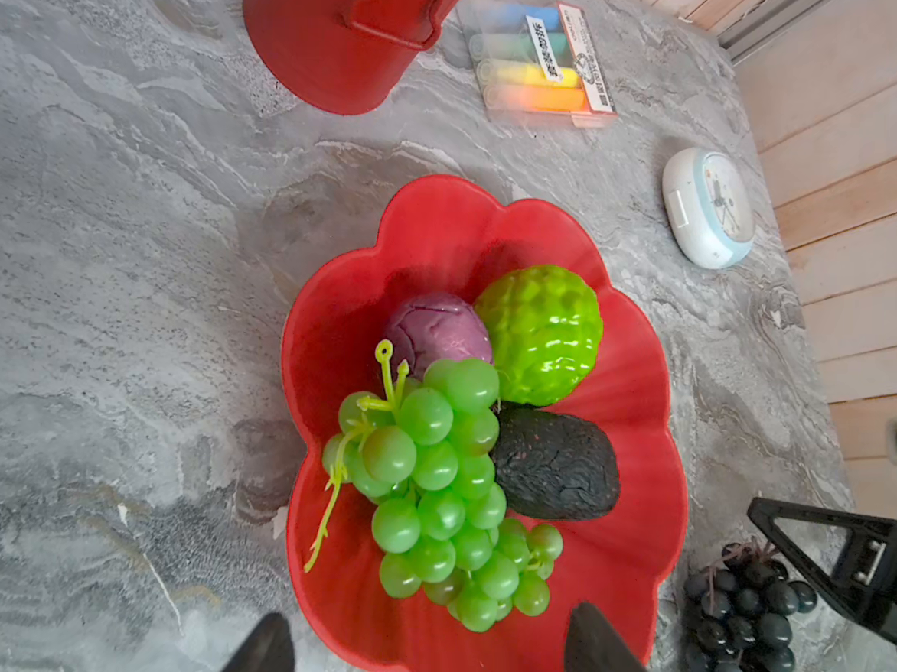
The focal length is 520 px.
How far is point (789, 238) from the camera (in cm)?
66.2
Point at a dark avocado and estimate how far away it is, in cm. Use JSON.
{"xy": [556, 463], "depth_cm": 25.7}
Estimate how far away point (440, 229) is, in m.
0.272
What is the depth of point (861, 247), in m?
0.605
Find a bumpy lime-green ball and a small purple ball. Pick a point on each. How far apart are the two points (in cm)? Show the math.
Bumpy lime-green ball: pixel (544, 333), depth: about 25.1 cm
Small purple ball: pixel (437, 333), depth: about 23.2 cm
Difference across the image: about 5.3 cm
Depth difference = 25.1 - 23.2 = 1.9 cm
Distance = sqrt(difference across the image^2 + depth difference^2) = sqrt(5.3^2 + 1.9^2) = 5.6 cm
